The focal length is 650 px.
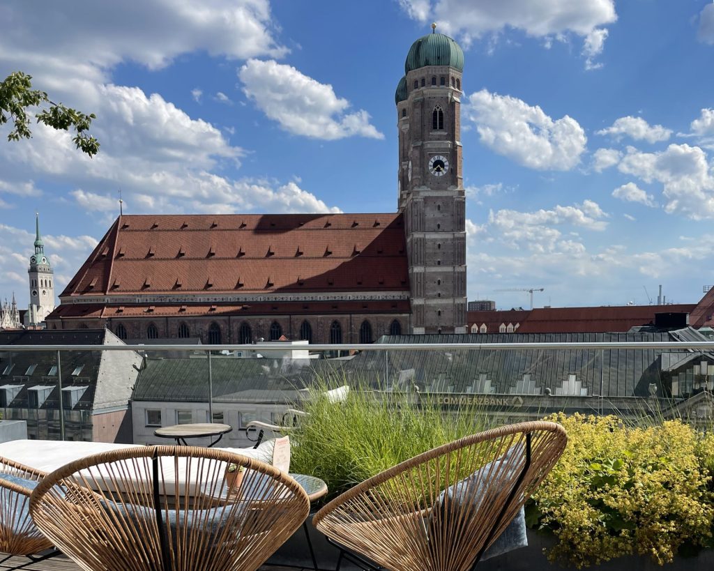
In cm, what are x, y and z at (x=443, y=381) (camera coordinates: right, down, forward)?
(50, 56, 375)

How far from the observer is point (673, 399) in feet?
11.4

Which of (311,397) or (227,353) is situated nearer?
(311,397)

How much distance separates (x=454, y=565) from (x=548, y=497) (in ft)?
2.79

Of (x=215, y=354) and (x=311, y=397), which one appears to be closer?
(x=311, y=397)

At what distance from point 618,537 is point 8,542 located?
2.45 meters

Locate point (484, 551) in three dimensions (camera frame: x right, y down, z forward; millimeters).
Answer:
(446, 929, 2256)

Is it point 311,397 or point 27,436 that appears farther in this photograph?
point 27,436

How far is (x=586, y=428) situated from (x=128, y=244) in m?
52.0

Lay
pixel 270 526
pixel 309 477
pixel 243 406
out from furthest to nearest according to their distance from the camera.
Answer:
1. pixel 243 406
2. pixel 309 477
3. pixel 270 526

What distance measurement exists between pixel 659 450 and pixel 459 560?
1320mm

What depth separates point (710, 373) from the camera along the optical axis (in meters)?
3.51

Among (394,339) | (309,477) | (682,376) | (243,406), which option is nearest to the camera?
(309,477)

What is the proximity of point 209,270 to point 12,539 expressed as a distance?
4891 centimetres

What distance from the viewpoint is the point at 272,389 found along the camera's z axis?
4.17 m

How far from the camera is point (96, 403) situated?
14.7 feet

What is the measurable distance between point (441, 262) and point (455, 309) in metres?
3.62

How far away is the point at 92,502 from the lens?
1.90m

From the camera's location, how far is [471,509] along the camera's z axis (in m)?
2.06

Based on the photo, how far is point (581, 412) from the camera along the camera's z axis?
3637 millimetres

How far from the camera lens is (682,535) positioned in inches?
104

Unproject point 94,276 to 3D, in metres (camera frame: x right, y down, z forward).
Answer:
(-20.22, -0.70, 49.81)

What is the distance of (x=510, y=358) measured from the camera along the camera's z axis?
3.88 meters
